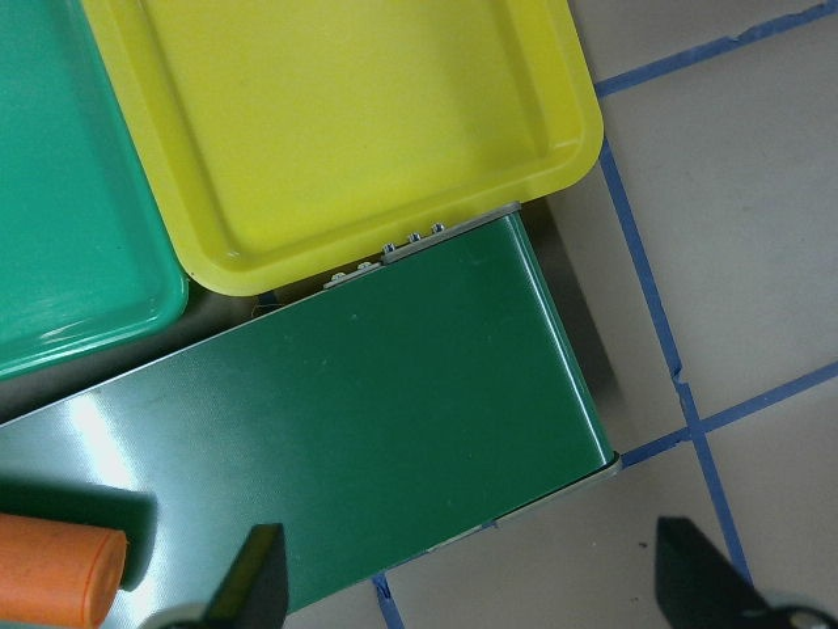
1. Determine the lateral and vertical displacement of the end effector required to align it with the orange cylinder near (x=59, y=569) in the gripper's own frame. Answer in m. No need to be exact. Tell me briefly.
Move 0.19 m left and 0.08 m down.
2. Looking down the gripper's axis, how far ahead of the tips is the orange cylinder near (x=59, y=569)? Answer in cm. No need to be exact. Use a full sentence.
The fingertips would draw even with the orange cylinder near (x=59, y=569) after a forward move of 12 cm.
